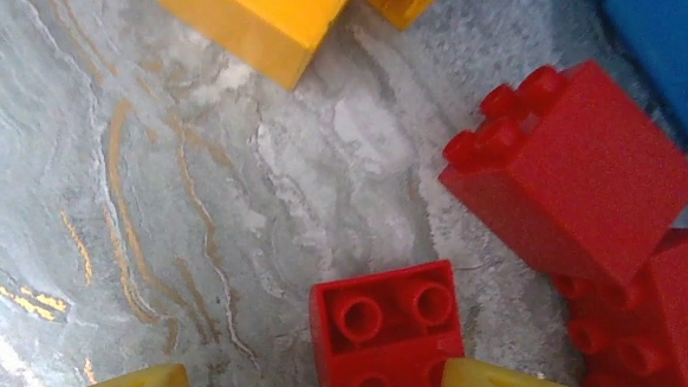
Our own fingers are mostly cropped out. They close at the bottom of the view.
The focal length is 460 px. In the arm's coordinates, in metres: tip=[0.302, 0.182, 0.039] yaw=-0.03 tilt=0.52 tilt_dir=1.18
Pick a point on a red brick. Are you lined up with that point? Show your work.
Red brick: at (387, 362)
Spot straight below the gripper: (299, 356)
Gap right in the picture ≈ 0.016 m
Gap up in the picture ≈ 0.001 m
Picture right, in the arm's axes = (cos(yaw), sin(yaw)) = (cos(-0.03), sin(-0.03)) = (1.000, -0.030)
Picture up, in the arm's axes = (-sin(yaw), cos(yaw)) = (0.030, 1.000)
Move = gap right · picture right + gap up · picture up = 0.016 · (1.000, -0.030) + 0.001 · (0.030, 1.000) = (0.016, 0.001) m
Target = tip + move = (0.302, 0.182) + (0.016, 0.001) = (0.318, 0.183) m
Length of the move = √(0.016² + 0.001²) = 0.016 m
Lined up (within 0.02 m)? 0.016 < 0.02, so yes
